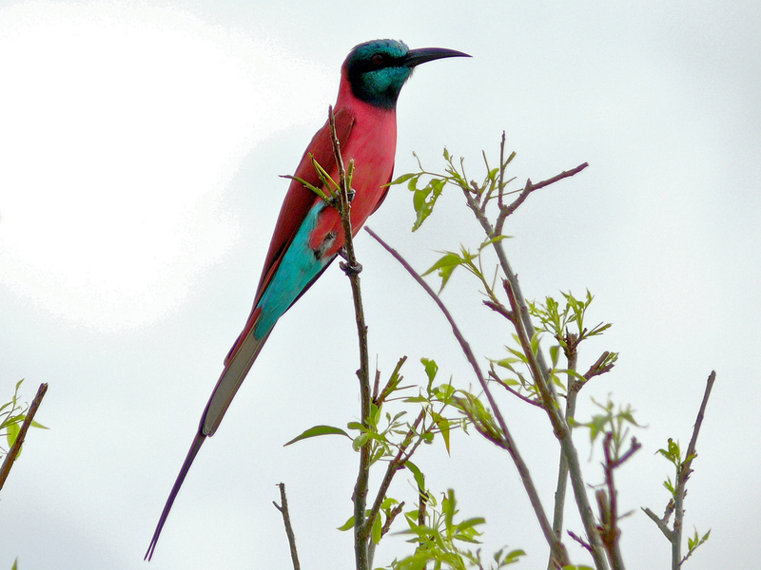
Q: how long is the bird at x=320, y=218 actually, not in the image
In cm, please. Round it.
A: 34
Q: Estimate the distance from the camera to the bird at x=320, y=218. In cm, please. Round it.
A: 59
